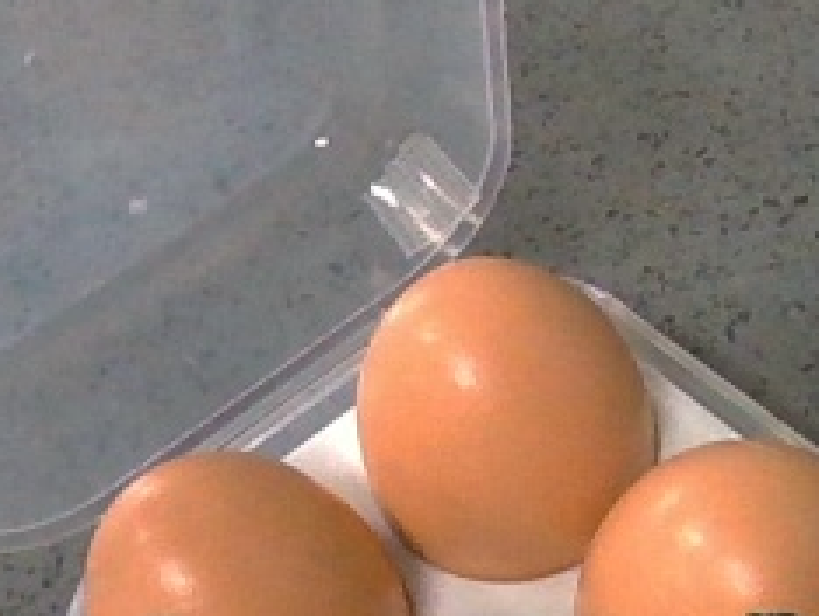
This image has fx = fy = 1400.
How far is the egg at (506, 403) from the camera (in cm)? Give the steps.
True size ≈ 4.0 cm
Opposite edges: (406, 540), (587, 295)
Size in the image = √((587 − 406)² + (540 − 295)²) = 305 px
Distance from the camera = focal length × true size ÷ size in the image = 1400 × 4.0 ÷ 305 = 18.4 cm
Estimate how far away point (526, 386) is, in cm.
17.4
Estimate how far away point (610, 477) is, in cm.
17.9
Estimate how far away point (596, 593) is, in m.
0.16
